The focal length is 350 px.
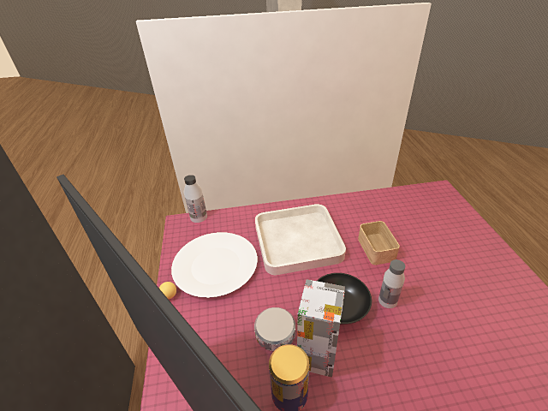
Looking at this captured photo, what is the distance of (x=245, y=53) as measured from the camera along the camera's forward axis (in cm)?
113.0

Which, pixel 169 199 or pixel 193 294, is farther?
pixel 169 199

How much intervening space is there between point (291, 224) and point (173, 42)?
2.196ft

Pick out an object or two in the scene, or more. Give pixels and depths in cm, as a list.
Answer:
- bottle (392, 284): 71.9 cm
- can (288, 378): 54.2 cm
- tray (378, 242): 92.2 cm
- plate (214, 265): 88.5 cm

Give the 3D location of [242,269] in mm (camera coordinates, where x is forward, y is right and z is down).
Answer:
(864, -77, 159)

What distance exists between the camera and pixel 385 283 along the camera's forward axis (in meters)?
0.733

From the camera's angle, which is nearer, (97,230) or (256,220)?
(97,230)

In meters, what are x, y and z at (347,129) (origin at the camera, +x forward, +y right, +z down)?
(1.362, 0.290, -0.298)

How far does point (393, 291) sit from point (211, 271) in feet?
1.411

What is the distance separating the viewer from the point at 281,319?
0.720 meters

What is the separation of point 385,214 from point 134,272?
0.850 meters

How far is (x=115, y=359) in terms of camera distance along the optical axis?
1.354m

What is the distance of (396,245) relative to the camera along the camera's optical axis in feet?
2.824

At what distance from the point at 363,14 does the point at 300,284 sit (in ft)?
2.881

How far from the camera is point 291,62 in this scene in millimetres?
1168

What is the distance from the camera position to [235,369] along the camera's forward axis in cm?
68.0

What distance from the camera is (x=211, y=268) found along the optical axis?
34.51 inches

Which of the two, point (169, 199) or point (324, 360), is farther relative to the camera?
point (169, 199)
